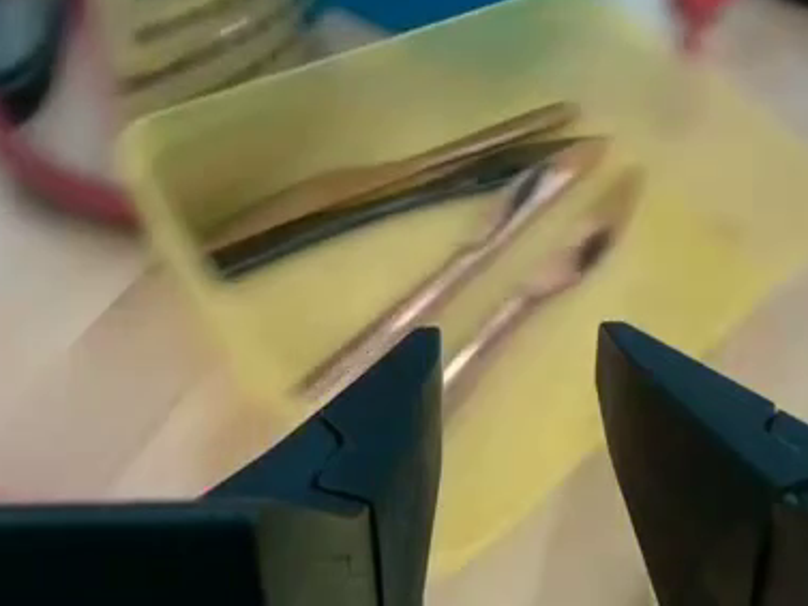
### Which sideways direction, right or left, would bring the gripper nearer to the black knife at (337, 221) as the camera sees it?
left

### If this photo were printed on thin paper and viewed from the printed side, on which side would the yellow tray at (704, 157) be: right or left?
right

